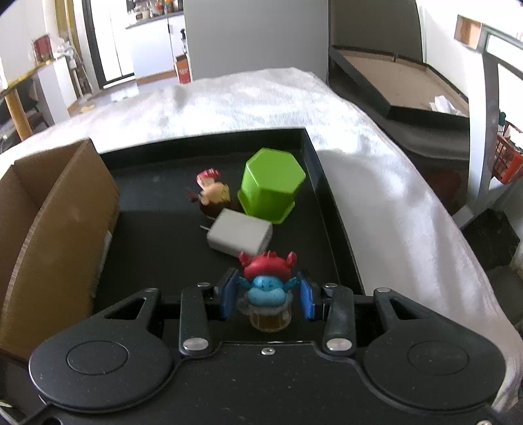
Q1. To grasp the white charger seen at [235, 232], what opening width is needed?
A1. 2 inches

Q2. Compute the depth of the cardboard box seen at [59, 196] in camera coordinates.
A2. 5 inches

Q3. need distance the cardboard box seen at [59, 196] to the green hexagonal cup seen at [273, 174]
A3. 6 inches

